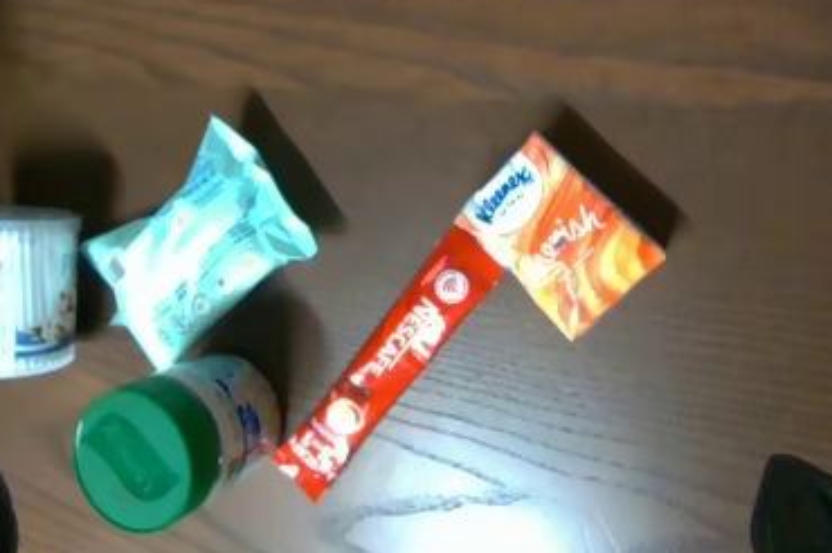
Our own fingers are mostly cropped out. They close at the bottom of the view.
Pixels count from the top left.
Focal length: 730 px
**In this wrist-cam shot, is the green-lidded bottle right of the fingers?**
Nope.

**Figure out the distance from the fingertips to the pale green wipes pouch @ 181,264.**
Approximately 11.4 in.

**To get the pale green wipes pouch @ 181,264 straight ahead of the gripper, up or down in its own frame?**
Down.

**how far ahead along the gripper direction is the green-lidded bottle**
Approximately 7.1 in.

